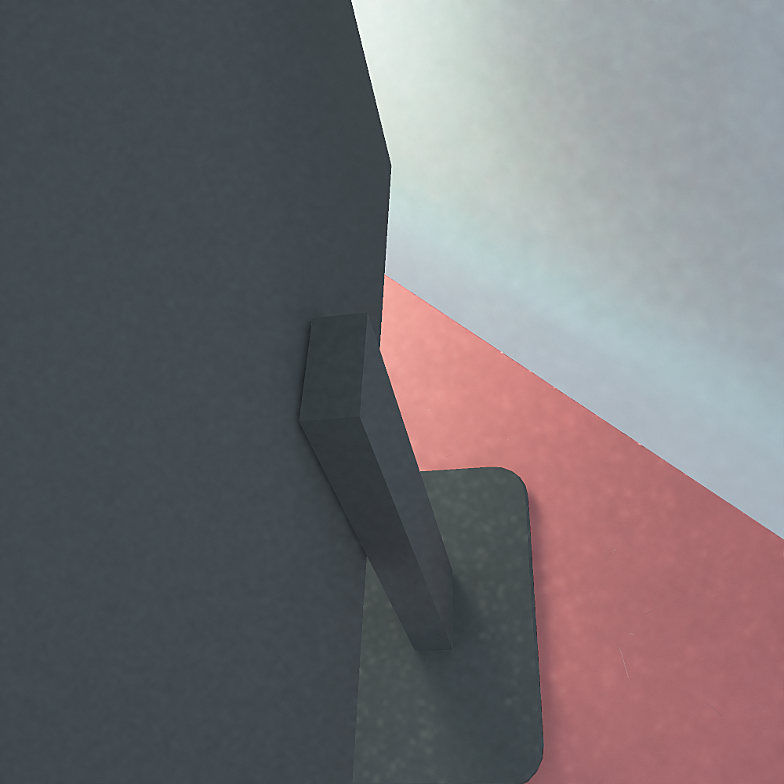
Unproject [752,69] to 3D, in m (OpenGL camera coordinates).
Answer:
(0.190, 0.170, -0.439)

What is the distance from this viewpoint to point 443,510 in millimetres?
605

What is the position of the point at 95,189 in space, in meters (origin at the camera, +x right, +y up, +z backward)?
(-0.070, 0.047, -0.196)

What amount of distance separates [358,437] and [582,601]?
28.2cm

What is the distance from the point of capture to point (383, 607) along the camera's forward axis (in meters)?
0.570

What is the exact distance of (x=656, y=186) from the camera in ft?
1.808

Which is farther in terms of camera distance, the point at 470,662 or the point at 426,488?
the point at 426,488

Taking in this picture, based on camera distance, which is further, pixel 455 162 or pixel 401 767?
pixel 455 162

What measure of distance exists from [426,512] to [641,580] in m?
0.175

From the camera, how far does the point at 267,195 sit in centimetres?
32.4

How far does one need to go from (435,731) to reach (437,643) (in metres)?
0.053

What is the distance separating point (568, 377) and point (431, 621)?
1.250 ft

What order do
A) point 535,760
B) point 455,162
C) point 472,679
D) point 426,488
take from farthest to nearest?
point 455,162
point 426,488
point 472,679
point 535,760

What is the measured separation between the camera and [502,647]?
538 millimetres

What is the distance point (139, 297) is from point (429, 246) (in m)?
0.669

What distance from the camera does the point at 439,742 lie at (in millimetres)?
511

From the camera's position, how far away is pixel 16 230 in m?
0.164

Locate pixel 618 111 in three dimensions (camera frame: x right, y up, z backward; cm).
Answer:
(14.5, 17.9, -53.3)

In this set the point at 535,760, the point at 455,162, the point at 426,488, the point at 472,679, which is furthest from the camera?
the point at 455,162

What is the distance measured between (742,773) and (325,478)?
31.1cm

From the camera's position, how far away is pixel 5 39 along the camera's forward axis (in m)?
0.166

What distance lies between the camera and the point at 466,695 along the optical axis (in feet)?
1.721
